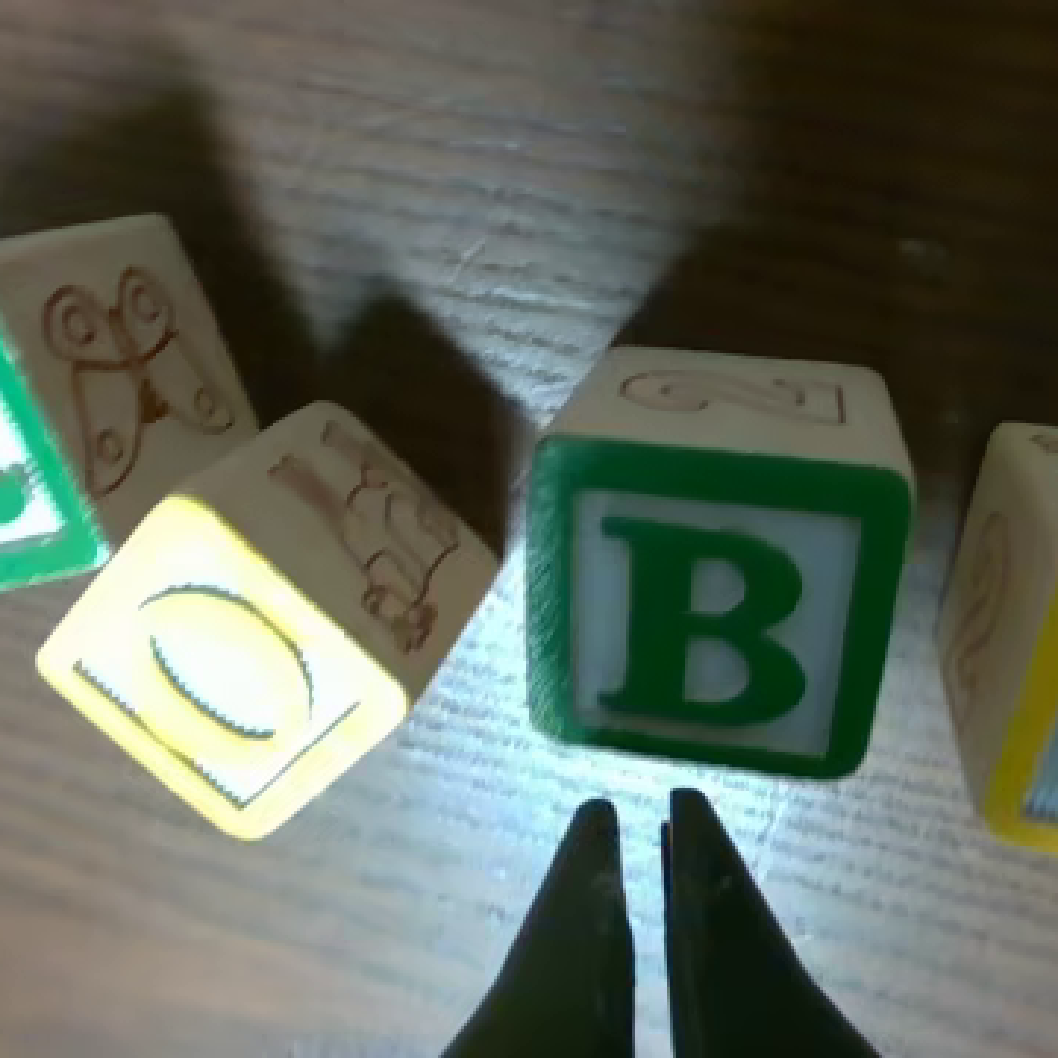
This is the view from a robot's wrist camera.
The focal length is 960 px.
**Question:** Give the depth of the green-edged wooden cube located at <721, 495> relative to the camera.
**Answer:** 7.3 centimetres

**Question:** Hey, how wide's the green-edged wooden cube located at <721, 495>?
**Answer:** 2.9 centimetres

